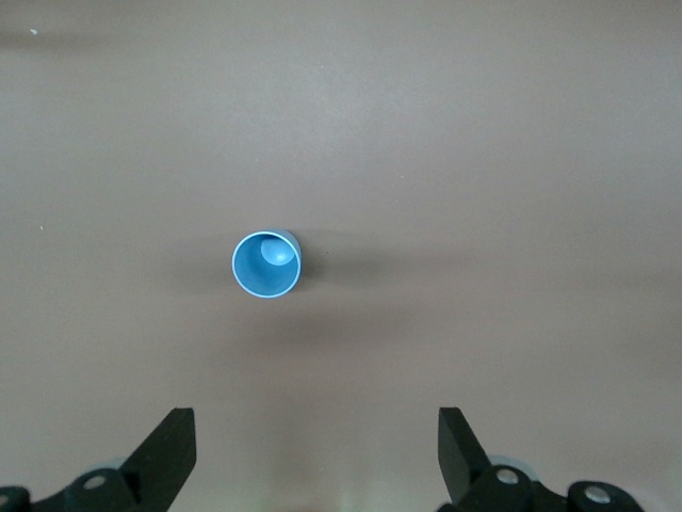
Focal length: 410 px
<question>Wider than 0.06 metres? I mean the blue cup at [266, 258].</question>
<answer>yes</answer>
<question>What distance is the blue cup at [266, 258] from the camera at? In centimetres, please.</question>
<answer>About 57.6 centimetres.</answer>
